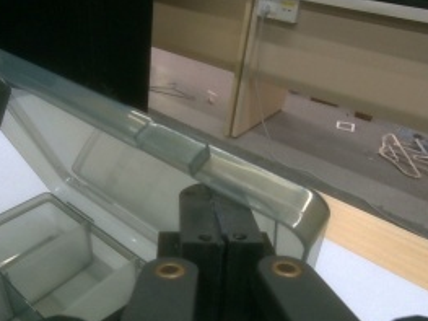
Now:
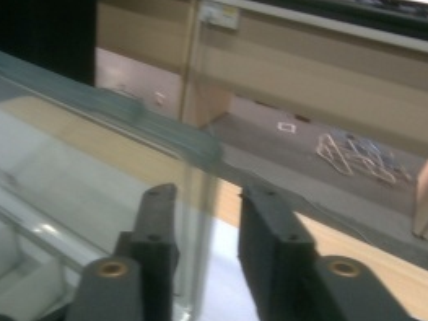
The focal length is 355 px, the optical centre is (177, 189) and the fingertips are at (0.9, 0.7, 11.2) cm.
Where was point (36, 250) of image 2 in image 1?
[107, 249]
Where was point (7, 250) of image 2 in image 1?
[79, 248]
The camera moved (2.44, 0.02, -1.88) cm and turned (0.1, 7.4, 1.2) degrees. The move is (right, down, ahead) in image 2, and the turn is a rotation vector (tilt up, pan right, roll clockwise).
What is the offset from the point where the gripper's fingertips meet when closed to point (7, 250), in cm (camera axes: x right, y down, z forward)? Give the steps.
Same point in image 1: (79, 248)
Lens distortion: small
Corrected for the turn = (79, 248) rotated by (-0.1, -7.4, -1.2) degrees = (29, 254)
Parallax in x = 29 - 7 = 22 px
Pixels from centre = 29 - 177 = -148 px
Depth = (focal length * move right - pixels from centre * move ahead) / parallax = (355 * 2.44 - (-148) * (-1.88)) / 22 = (866.2 - 278.24) / 22 = 587.96 / 22 = 26.7 cm
Right of the camera = (x - centre x) * depth / focal length = (7 - 177) * 26.7 / 355 = -12.8 cm
Down from the camera = (y - centre y) * depth / focal length = (250 - 189) * 26.7 / 355 = 4.6 cm
Offset = (right, down, depth) - fingertips = (-12.8, 4.6, 26.7) - (0.9, 0.7, 11.2) = (-13.7, 3.9, 15.5) cm
Is that point where the fingertips would close? no
